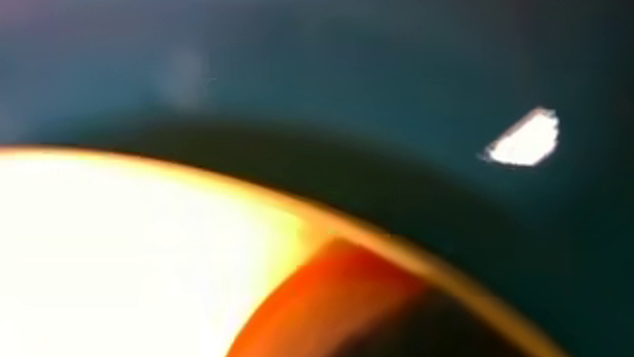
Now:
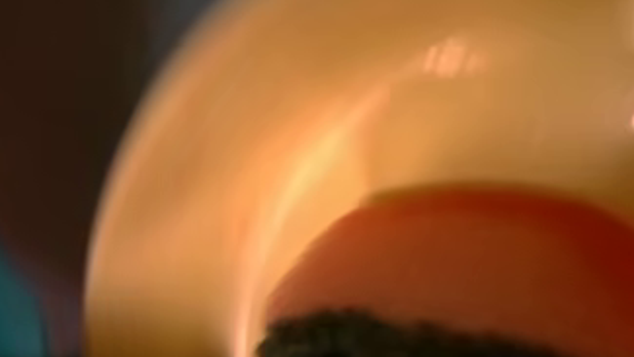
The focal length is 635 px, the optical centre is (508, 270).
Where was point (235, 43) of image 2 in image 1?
out of view
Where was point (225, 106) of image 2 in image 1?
out of view
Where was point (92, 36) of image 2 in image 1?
out of view
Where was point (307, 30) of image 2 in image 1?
out of view
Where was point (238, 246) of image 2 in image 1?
out of view
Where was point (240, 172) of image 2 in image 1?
out of view
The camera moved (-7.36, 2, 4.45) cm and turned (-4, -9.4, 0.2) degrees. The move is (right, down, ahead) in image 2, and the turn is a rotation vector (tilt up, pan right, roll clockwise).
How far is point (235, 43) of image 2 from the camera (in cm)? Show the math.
Match in image 1: out of view, so can't triangulate
Estimated depth ≈ 8.6 cm
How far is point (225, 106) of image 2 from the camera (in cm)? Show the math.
Match in image 1: out of view, so can't triangulate
Estimated depth ≈ 8.9 cm
